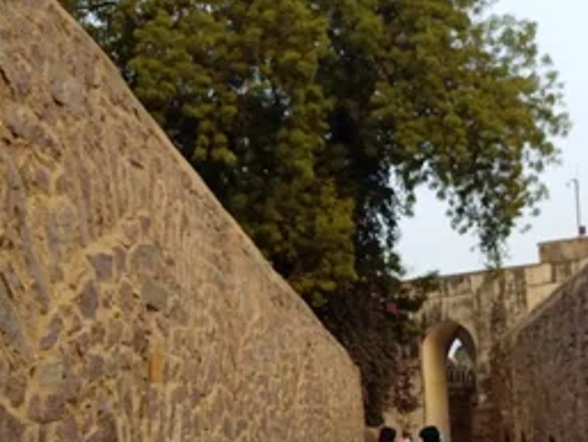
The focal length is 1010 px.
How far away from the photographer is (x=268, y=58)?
56.9 ft

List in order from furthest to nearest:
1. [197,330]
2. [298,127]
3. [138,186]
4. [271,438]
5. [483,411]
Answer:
[483,411]
[298,127]
[271,438]
[197,330]
[138,186]

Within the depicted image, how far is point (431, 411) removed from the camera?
27.8m

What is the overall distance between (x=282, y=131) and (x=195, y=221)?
11.1m

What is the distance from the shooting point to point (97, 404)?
13.3ft

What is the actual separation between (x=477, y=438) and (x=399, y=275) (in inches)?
245

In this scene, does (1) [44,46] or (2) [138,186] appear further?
(2) [138,186]

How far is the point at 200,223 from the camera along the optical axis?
645 cm

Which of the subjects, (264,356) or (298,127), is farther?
(298,127)

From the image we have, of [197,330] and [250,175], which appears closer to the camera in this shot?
[197,330]

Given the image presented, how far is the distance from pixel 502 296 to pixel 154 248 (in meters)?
23.4

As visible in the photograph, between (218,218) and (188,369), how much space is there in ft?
5.27

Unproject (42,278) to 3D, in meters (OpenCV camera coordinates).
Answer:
(-0.87, 0.21, 3.67)

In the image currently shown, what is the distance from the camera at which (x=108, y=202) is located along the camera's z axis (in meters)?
4.56

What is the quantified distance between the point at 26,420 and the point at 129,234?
1.52 meters

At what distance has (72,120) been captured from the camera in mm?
4228

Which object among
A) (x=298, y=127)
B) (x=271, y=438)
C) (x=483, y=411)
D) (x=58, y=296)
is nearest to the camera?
(x=58, y=296)

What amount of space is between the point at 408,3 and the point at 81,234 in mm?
16353

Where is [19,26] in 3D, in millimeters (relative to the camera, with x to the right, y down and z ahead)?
(-952, -676, 3781)

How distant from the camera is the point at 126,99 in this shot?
512 cm

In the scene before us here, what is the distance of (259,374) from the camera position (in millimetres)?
8237

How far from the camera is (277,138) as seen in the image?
17.5 m

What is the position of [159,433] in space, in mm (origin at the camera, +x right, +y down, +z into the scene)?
(-643, 1025, 4900)
